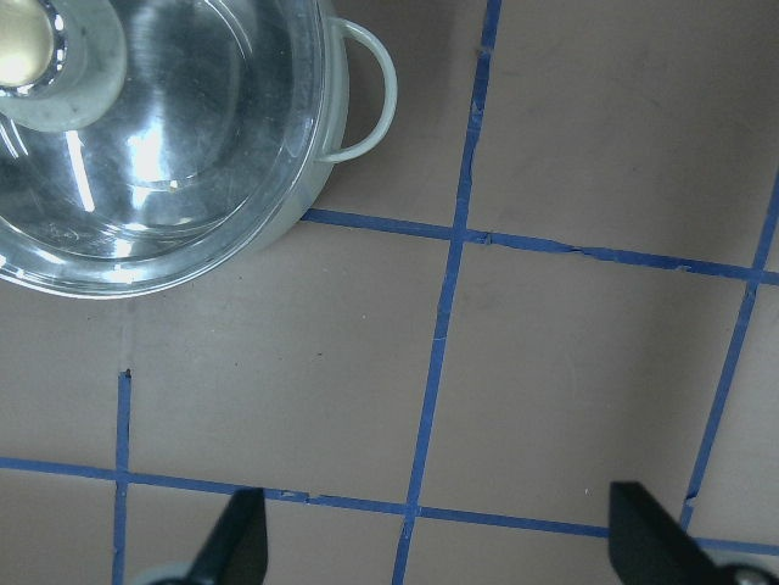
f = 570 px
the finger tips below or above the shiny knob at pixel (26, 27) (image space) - Below.
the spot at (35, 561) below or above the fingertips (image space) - Below.
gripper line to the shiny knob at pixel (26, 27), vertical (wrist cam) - 15.3 cm up.
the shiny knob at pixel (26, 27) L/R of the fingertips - Left.
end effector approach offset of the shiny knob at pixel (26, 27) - 7.3 cm.
